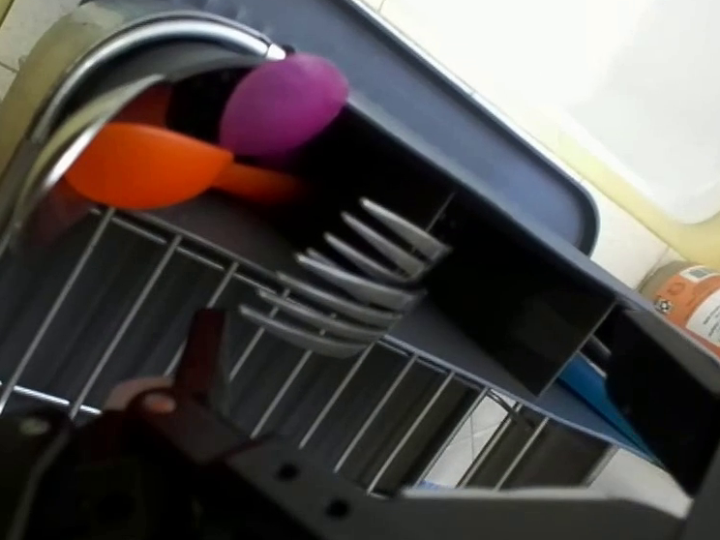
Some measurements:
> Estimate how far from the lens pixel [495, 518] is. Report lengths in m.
0.095
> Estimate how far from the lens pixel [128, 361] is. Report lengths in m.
0.314
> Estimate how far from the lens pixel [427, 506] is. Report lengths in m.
0.094
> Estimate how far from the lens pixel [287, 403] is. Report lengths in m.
0.362
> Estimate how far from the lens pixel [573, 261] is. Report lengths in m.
0.246
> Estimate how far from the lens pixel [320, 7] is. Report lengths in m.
0.284
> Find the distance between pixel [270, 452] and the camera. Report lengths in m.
0.095
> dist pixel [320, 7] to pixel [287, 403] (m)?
0.192
